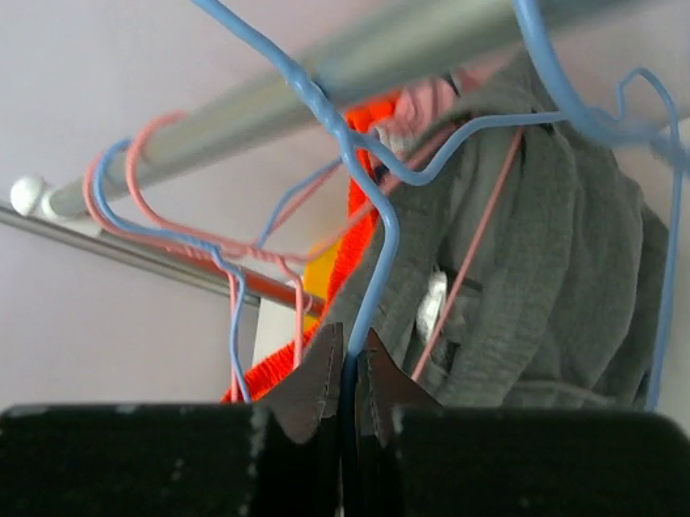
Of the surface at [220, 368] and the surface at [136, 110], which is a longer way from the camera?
The surface at [220, 368].
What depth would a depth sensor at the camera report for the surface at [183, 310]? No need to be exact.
Roughly 102 cm.
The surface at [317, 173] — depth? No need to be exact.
Roughly 69 cm.
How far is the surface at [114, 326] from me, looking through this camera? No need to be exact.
Roughly 92 cm.
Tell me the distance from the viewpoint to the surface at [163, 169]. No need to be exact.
Roughly 21 cm.
